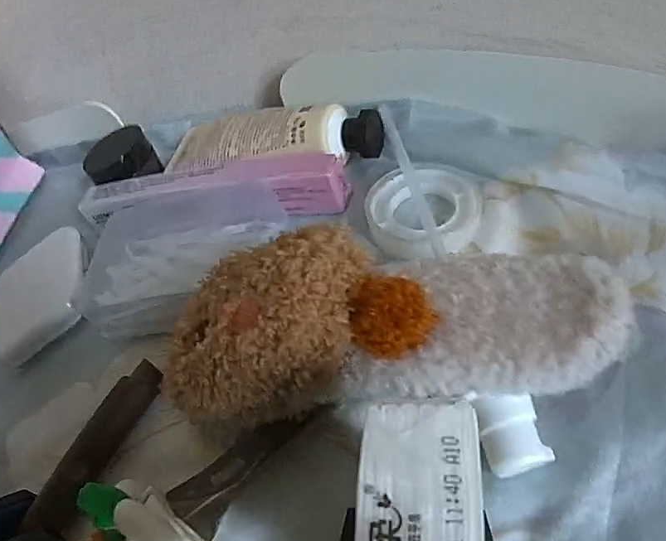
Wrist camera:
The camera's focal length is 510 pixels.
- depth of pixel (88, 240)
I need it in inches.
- about 12 inches
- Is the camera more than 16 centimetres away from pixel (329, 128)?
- yes
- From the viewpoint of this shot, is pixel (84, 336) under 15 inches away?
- yes
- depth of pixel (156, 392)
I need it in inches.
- about 8 inches
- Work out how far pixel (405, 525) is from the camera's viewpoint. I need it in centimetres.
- about 7 centimetres
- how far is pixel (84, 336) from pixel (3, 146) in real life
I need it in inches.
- about 8 inches
